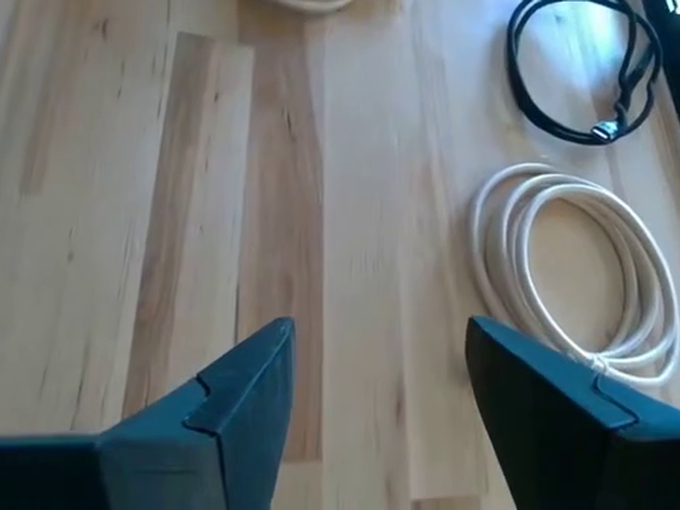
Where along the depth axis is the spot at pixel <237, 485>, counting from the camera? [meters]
0.065
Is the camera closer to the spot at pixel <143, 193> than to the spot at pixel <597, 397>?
nope
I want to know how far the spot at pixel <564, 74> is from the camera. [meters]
0.361
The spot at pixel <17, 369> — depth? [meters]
0.186
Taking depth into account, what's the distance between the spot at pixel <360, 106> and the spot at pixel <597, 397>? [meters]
0.249
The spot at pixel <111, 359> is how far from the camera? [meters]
0.198
